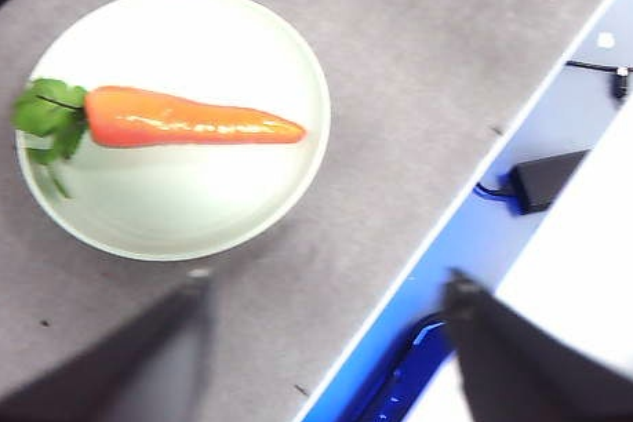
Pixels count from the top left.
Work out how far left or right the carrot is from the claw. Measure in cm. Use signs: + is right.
-8.8

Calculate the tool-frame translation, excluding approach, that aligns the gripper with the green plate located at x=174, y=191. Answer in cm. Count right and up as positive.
-10.2, -9.0

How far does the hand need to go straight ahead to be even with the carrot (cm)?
27.7

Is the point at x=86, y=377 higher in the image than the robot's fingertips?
no

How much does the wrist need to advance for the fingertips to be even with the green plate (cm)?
26.6

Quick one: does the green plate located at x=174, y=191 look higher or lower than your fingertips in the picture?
higher

